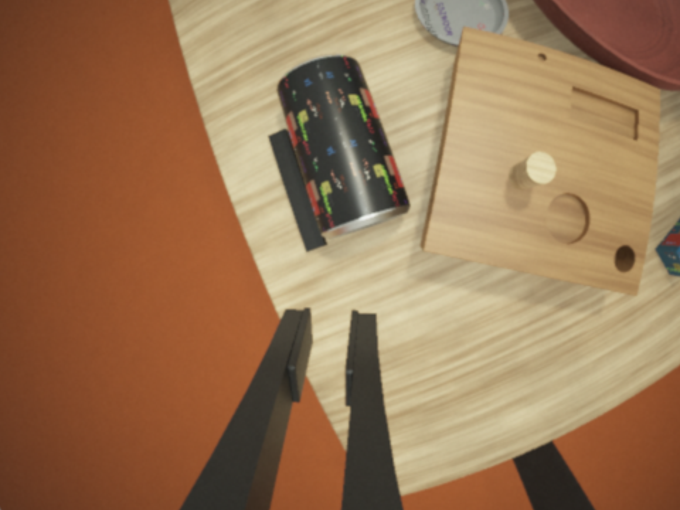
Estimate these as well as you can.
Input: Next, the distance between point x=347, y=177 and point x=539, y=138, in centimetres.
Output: 13
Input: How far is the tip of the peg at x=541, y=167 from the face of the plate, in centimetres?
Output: 4
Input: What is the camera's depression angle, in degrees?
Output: 79
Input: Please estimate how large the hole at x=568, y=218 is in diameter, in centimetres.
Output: 3
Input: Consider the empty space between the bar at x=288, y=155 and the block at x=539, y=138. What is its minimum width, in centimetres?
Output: 7
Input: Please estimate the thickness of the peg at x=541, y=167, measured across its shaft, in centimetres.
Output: 2
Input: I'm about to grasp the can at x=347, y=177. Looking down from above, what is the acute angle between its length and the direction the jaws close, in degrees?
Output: 69
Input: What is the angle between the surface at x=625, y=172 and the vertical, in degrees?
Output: 90
